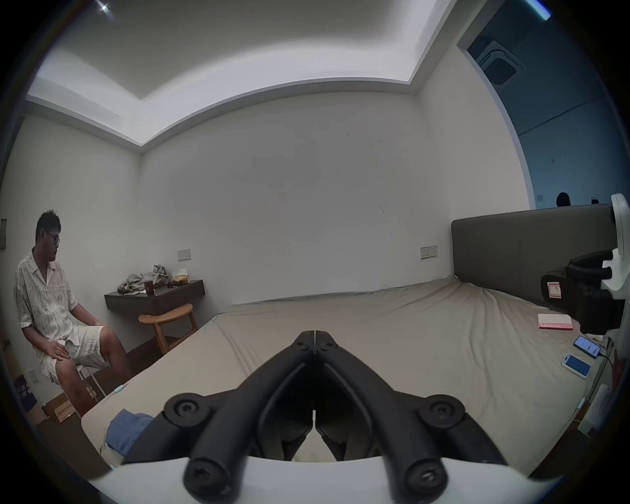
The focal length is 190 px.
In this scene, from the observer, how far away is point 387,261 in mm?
1440

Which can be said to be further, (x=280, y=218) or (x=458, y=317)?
(x=280, y=218)

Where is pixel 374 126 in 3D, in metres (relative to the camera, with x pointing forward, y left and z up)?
(1.365, -0.528, 1.133)

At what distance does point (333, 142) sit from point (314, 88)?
634mm

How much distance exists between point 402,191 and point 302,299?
1.213 metres

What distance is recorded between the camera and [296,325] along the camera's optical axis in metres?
0.990

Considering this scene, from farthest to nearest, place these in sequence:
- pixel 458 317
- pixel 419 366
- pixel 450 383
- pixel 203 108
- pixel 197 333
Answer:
pixel 203 108
pixel 197 333
pixel 458 317
pixel 419 366
pixel 450 383

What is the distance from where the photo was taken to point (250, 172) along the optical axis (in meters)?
1.433

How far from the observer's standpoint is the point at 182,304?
1.190m

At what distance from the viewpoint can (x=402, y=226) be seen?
141.6 cm

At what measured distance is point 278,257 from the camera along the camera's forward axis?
4.824ft

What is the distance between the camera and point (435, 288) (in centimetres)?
120.7

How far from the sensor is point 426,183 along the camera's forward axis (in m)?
1.381

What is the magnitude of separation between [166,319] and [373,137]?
209.0 centimetres

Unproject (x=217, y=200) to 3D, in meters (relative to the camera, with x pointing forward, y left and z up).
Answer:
(1.460, 0.863, 0.458)

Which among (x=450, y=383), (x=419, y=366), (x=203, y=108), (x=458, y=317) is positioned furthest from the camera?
(x=203, y=108)

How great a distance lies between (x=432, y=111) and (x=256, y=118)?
167.2 centimetres

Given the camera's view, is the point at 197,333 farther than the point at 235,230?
No

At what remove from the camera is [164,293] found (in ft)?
3.378

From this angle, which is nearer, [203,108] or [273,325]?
[273,325]

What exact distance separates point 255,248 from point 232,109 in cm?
142.8

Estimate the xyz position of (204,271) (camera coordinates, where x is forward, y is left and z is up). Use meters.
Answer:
(1.509, 1.012, -0.167)

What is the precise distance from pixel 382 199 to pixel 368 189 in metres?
0.143
